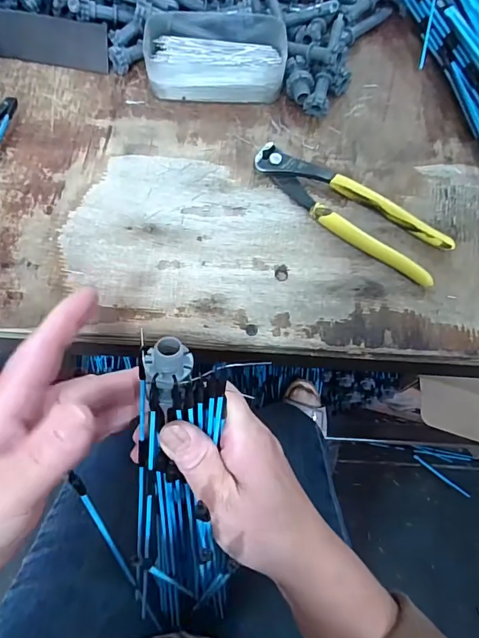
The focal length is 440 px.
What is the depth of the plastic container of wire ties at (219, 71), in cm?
38.7
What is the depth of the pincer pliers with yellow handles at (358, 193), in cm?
35.0
